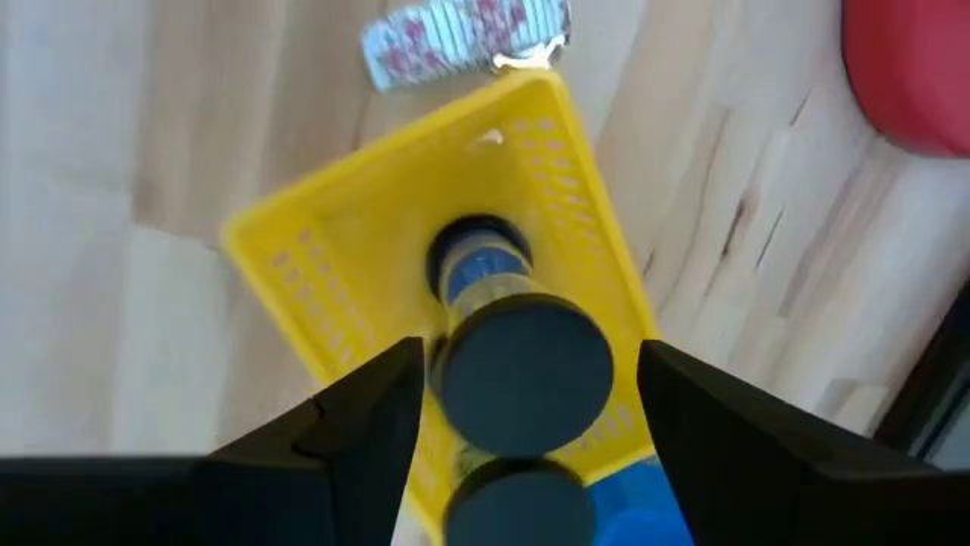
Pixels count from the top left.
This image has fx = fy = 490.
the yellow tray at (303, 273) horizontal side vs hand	left
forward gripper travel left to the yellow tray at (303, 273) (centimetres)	7.1
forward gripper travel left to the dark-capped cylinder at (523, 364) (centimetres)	1.3
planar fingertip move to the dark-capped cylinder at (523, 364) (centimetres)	0.2 left / 0.8 down
